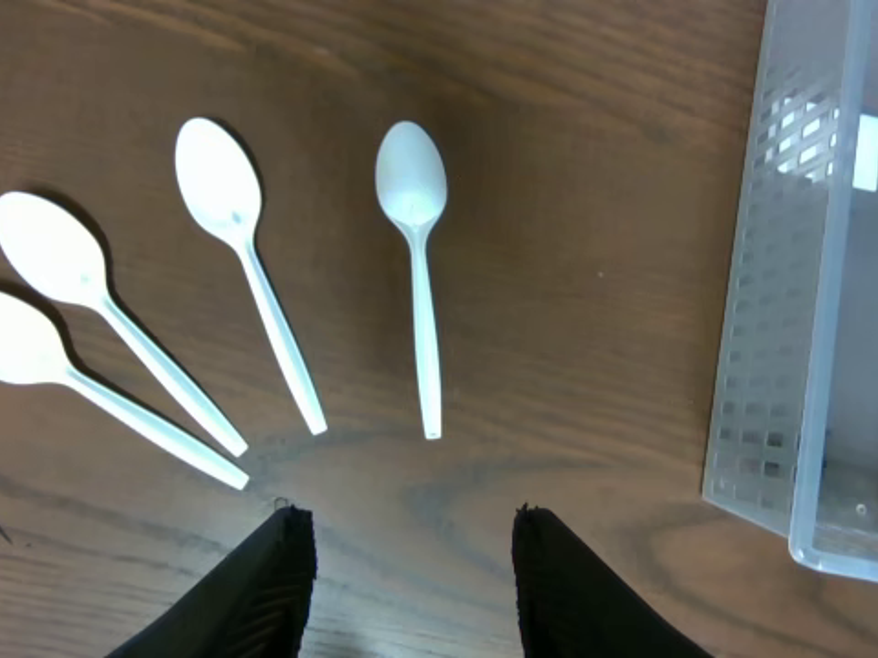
Is the white handle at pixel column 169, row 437 lost if only the left half of the frame is kept?
Options: yes | no
no

Cropping away the half of the image with the white handle, which half would be kept, left or right?
Options: left | right
right

